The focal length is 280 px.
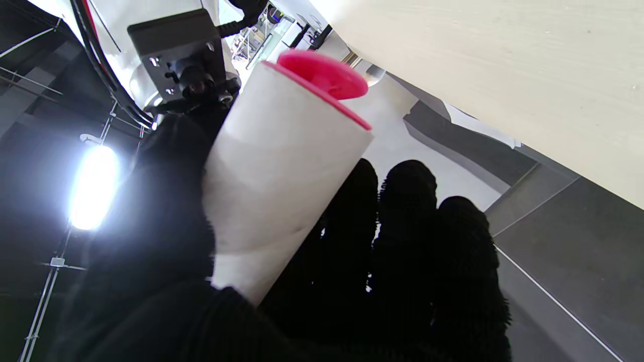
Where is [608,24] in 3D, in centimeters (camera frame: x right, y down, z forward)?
(19.0, -10.6, 17.2)

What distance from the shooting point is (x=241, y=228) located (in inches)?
3.43

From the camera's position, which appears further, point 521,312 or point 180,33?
point 521,312

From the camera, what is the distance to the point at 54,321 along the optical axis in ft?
6.679

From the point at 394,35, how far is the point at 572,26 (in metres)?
0.323

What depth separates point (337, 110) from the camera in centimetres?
7.8

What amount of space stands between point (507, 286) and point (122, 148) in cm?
462.8

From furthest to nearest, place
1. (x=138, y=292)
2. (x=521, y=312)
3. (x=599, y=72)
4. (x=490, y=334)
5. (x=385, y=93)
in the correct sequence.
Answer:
(x=385, y=93) → (x=521, y=312) → (x=599, y=72) → (x=490, y=334) → (x=138, y=292)

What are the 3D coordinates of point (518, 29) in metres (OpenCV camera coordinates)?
(0.181, -0.140, 0.240)

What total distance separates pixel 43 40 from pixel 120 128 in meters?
1.665

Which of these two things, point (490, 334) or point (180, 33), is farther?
point (180, 33)

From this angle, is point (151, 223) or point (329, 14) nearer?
point (151, 223)

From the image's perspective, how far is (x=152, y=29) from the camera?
0.413 ft

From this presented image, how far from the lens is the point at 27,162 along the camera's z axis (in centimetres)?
267.1

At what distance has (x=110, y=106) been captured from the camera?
416.2cm

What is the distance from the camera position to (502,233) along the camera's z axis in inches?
18.87

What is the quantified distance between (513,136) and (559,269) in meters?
0.214

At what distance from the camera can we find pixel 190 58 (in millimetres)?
139

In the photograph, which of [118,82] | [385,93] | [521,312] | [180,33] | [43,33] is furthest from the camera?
[43,33]

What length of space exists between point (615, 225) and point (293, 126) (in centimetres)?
54.8

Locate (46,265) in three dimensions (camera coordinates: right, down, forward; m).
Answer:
(-2.227, 0.641, 2.246)

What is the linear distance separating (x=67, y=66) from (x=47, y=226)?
291.9cm

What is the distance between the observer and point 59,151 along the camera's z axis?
9.922ft
